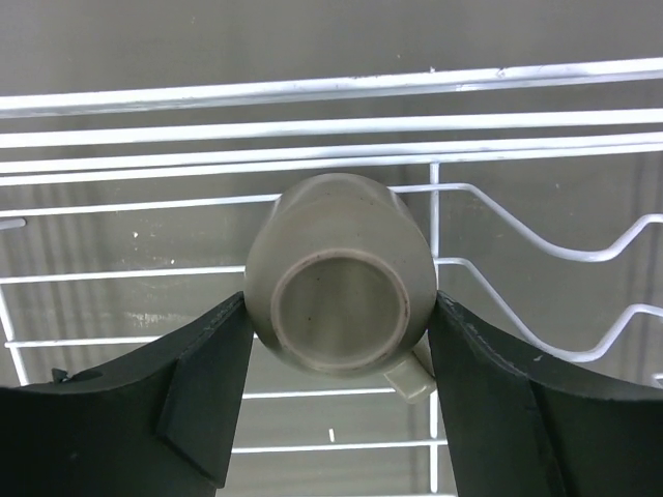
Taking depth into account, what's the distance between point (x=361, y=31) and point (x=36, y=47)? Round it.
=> 0.14 m
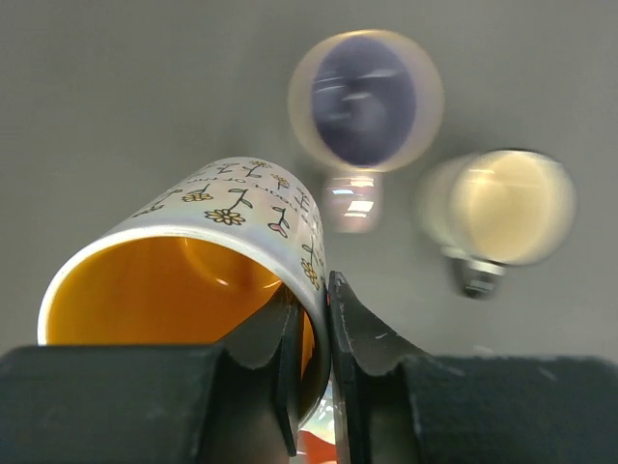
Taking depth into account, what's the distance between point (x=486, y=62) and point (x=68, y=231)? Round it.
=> 0.42 m
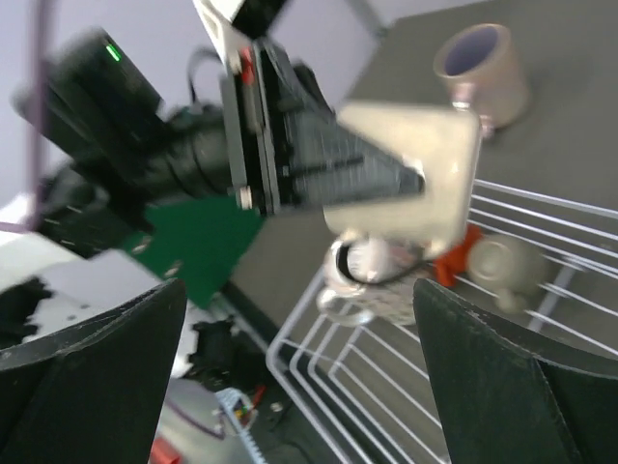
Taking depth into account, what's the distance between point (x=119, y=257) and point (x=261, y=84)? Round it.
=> 0.67 m
